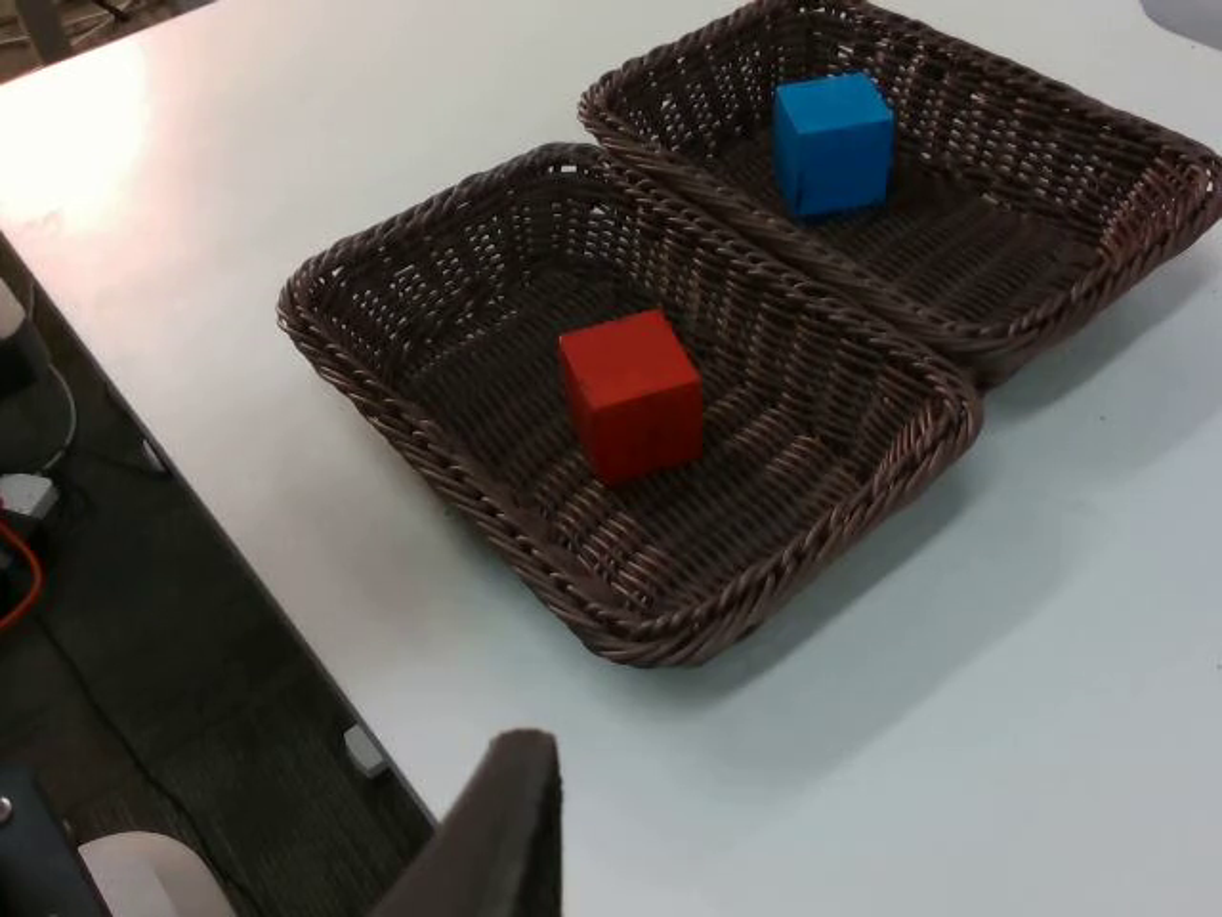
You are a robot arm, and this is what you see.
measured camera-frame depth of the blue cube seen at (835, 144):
0.590 m
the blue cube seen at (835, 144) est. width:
0.063 m
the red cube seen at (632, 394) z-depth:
0.477 m
